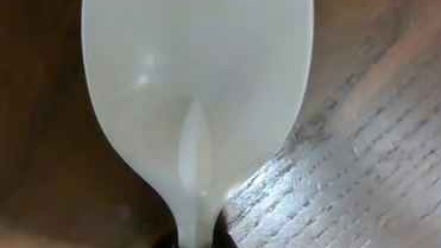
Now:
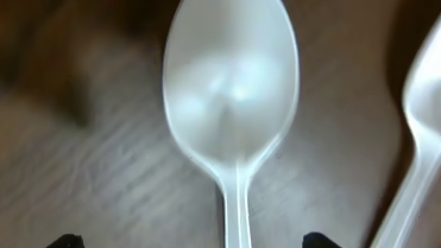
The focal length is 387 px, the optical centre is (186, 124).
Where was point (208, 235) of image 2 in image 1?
out of view
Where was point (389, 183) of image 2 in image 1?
out of view
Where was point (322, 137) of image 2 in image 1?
out of view
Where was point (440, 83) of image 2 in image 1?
out of view
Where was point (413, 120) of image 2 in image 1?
out of view
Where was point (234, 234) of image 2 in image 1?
out of view
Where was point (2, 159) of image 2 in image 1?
out of view
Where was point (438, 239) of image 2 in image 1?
out of view
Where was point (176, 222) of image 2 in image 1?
out of view
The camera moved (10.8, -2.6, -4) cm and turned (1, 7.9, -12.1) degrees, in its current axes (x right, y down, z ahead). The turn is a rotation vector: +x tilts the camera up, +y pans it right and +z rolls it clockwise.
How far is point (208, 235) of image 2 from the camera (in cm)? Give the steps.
In image 1: out of view, so can't triangulate
Depth ≈ 14.1 cm
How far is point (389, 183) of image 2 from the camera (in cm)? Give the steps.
In image 1: out of view, so can't triangulate
Depth ≈ 13.8 cm
